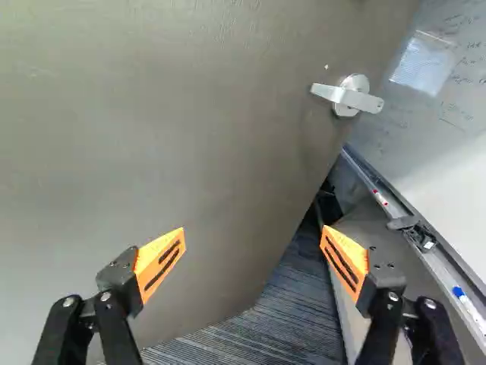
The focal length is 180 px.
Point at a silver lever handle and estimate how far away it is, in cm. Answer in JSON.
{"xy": [350, 96], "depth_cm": 28.3}
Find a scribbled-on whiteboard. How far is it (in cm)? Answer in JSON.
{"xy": [426, 141], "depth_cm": 75.3}
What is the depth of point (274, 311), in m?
0.944
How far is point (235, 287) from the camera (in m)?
0.656
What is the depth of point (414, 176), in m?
0.758
